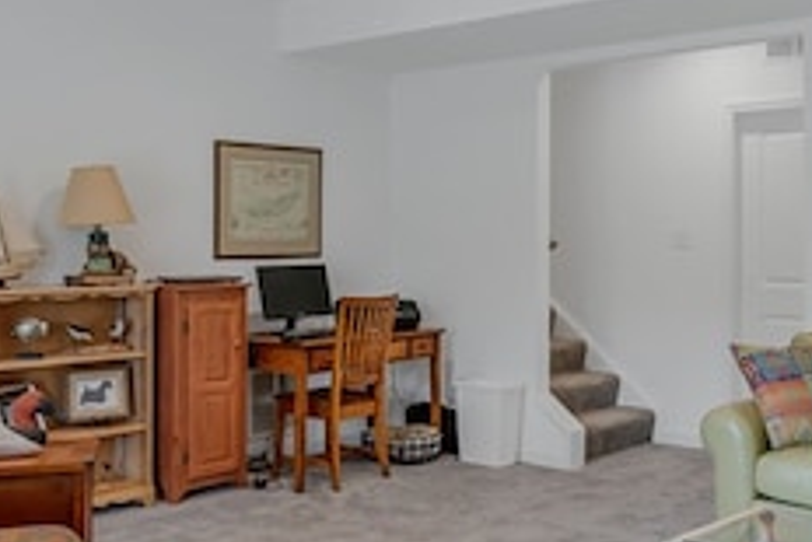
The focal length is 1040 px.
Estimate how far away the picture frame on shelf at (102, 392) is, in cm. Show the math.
Edges: (64, 396), (131, 396)
Physical size: about 29.8 cm
Size in pixels = 131 - 64 = 67 px
Depth = focal length * physical size / size in pixels = 1040 * 29.8 / 67 = 462.6 cm
